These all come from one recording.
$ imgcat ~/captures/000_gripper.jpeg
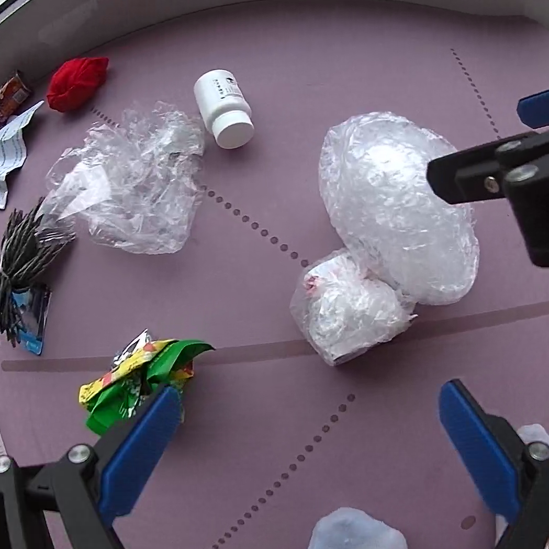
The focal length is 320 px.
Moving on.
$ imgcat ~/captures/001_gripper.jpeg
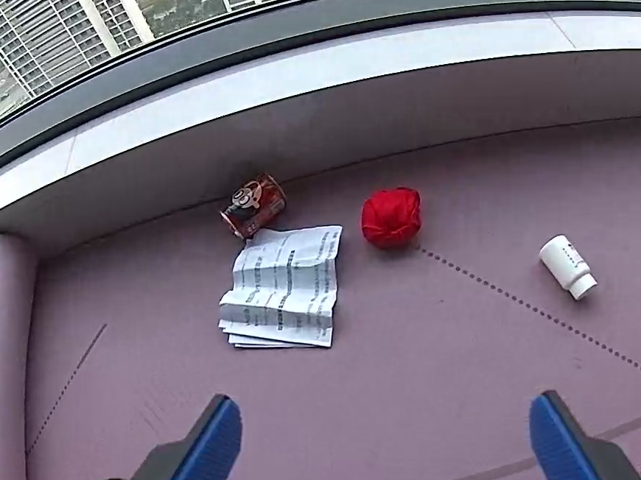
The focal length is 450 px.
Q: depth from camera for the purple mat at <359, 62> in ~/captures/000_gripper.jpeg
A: approx. 28 cm
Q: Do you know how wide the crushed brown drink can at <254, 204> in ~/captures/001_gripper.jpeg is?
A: approx. 10 cm
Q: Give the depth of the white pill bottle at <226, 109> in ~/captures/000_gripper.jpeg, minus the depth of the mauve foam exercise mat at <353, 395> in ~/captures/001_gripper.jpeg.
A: -32 cm
